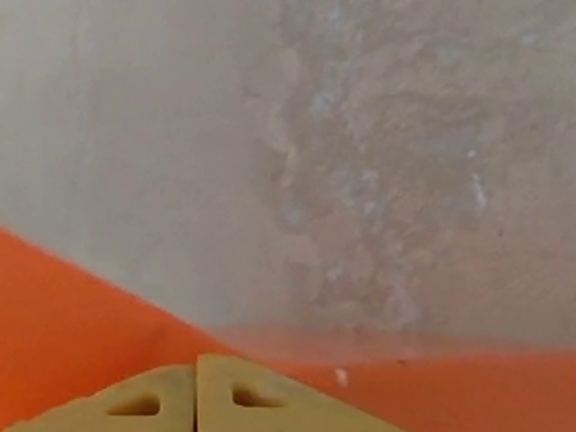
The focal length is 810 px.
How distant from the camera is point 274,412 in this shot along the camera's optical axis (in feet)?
0.267

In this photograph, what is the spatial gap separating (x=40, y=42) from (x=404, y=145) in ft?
0.688

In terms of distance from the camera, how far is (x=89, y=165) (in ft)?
1.173

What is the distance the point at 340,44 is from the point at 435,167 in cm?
5.5

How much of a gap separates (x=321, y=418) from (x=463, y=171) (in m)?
0.179

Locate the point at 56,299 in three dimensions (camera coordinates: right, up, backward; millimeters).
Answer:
(-29, -10, -100)

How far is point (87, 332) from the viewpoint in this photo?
0.102 metres

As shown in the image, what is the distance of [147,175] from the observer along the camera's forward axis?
334 mm

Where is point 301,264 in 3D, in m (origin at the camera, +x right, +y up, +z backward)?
(0.004, -0.016, -0.286)

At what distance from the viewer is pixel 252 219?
299 mm

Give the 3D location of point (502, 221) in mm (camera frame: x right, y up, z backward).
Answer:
(61, -1, -243)

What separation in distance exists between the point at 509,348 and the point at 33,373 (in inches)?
6.66

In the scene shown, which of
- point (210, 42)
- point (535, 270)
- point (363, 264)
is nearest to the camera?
point (535, 270)

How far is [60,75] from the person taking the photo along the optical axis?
37.2cm

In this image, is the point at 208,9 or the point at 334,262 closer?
the point at 334,262

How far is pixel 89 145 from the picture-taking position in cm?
35.8

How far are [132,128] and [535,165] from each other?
172mm

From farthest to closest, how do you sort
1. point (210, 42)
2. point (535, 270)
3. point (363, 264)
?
point (210, 42) → point (363, 264) → point (535, 270)

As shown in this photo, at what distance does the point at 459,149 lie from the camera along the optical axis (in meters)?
0.250

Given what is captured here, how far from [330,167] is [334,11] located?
5.4 cm

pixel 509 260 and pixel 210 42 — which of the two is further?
pixel 210 42

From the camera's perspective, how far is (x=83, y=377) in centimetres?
10.3

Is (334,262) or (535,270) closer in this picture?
(535,270)
